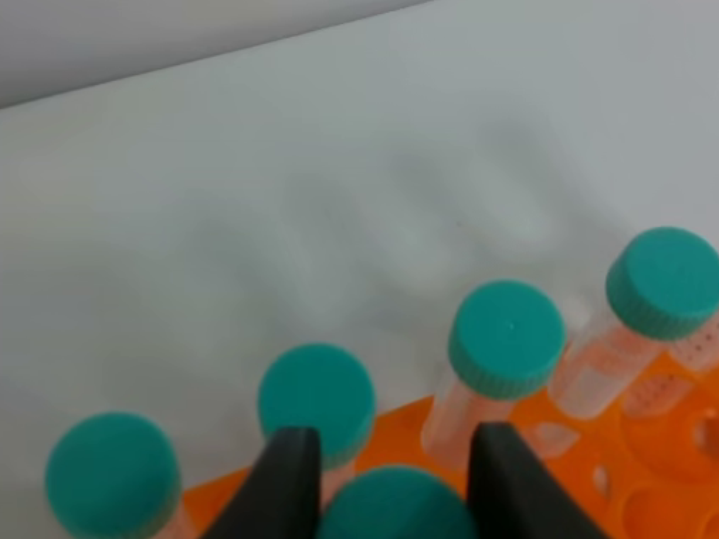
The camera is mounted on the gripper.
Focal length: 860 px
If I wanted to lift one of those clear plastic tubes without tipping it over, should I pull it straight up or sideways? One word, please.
Upward
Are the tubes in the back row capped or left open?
The tubes in the back row are all capped.
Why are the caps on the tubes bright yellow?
They're actually green, not yellow.
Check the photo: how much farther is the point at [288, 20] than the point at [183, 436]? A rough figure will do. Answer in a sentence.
Depth difference is 97 mm.
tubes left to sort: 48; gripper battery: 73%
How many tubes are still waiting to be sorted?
48 tubes
